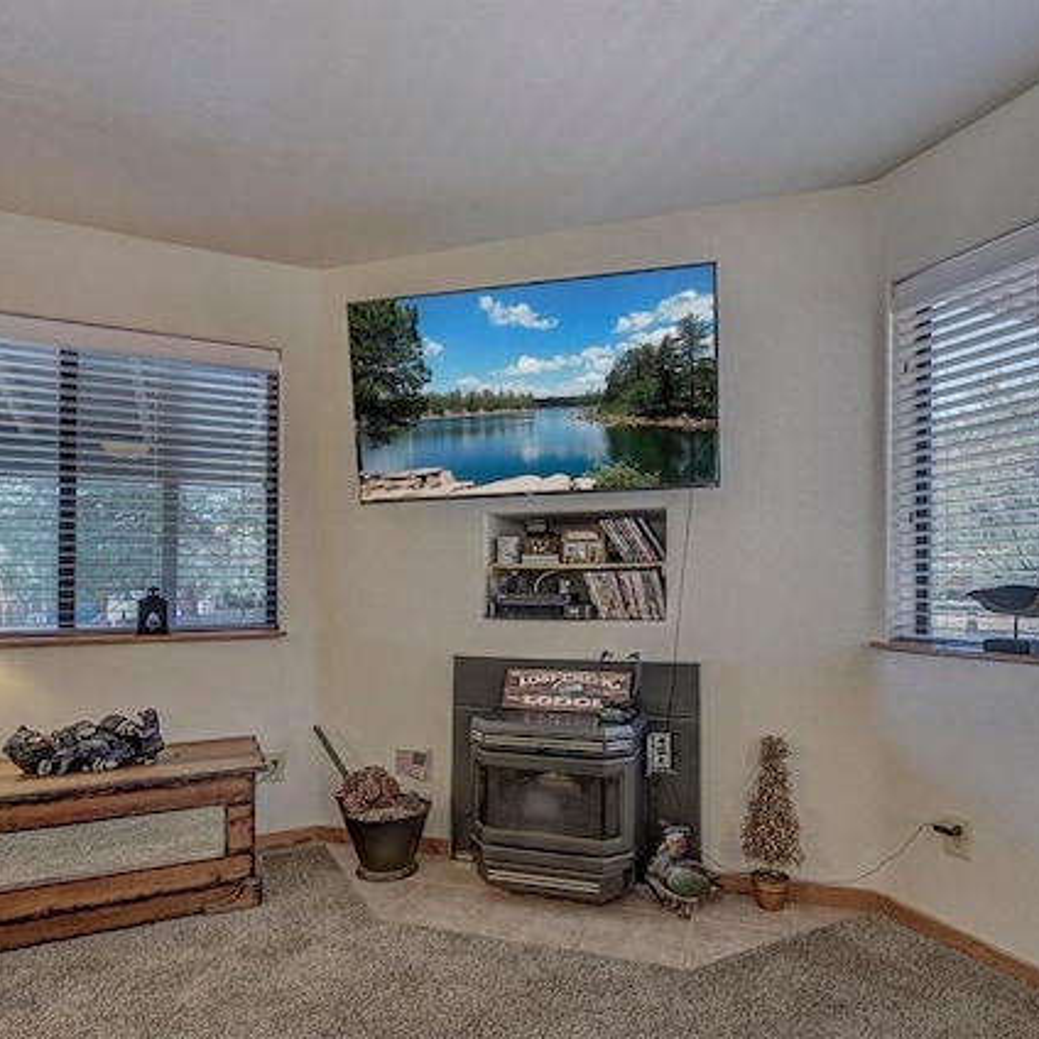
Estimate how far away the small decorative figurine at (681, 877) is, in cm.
266.6
